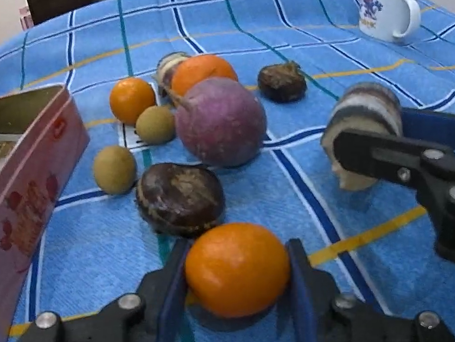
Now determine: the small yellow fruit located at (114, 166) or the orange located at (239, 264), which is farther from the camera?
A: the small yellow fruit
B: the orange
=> A: the small yellow fruit
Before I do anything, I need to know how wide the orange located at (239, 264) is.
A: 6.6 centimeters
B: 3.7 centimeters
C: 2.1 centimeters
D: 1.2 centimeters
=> B: 3.7 centimeters
